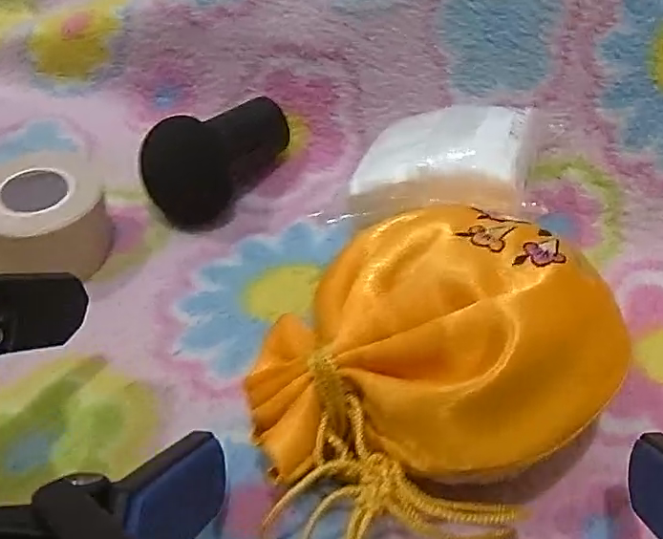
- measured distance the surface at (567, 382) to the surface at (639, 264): 92 mm
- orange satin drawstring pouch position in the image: (453, 344)
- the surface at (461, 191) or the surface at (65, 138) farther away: the surface at (65, 138)
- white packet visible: yes
